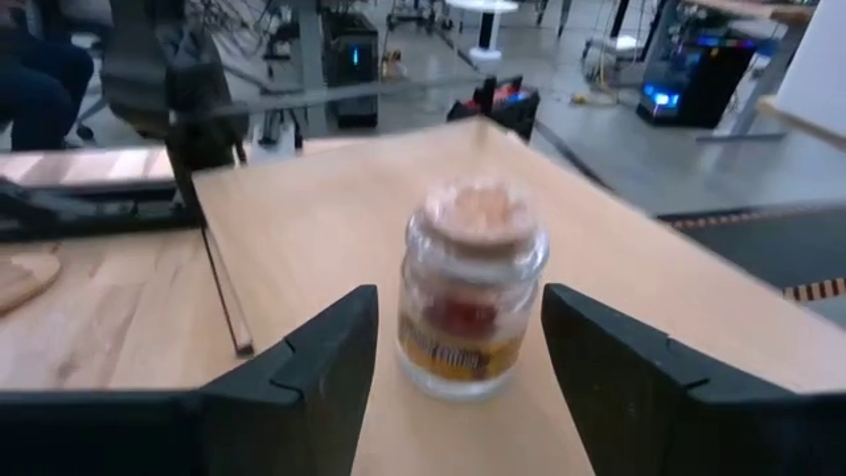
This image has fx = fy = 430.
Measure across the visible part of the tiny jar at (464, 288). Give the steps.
Actual span ≈ 3.5 cm
Edges: (401, 280), (535, 298)
Span in the image = √((535 − 401)² + (298 − 280)²) = 135 px
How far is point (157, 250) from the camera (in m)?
0.393
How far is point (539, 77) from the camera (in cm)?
326.7
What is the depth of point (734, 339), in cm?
15.5
